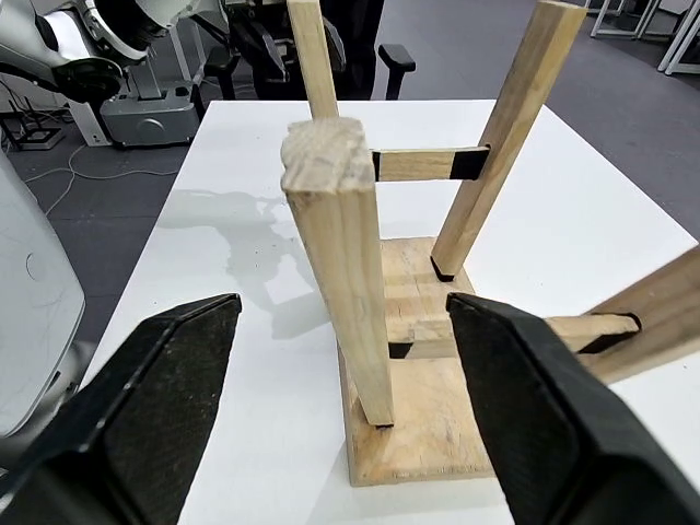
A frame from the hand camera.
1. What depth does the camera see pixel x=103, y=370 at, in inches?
It's about 2.4 in away.
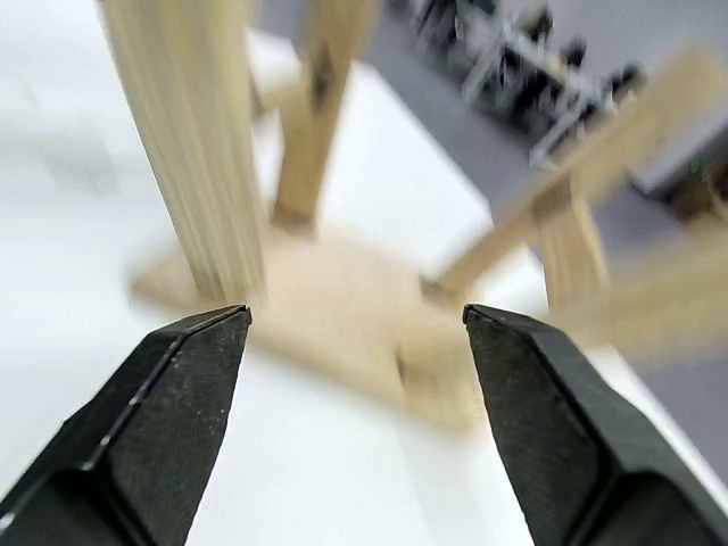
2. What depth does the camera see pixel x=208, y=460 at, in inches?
It's about 3.2 in away.
